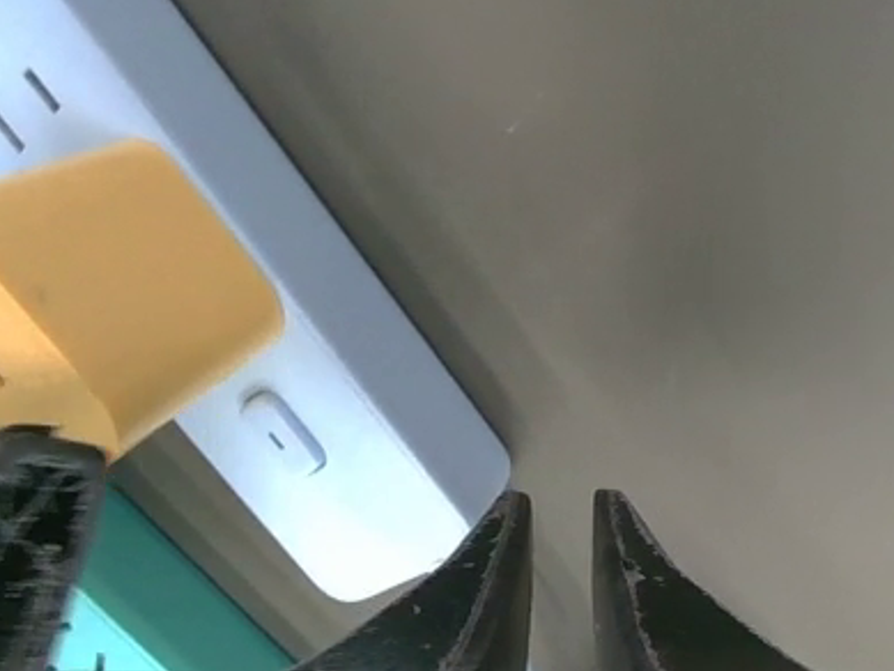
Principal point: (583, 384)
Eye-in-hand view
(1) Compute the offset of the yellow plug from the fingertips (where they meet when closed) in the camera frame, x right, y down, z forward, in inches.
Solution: (-2.6, -1.3, -1.0)
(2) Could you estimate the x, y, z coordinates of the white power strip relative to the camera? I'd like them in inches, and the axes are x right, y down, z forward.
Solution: (-3.7, -2.4, 5.7)
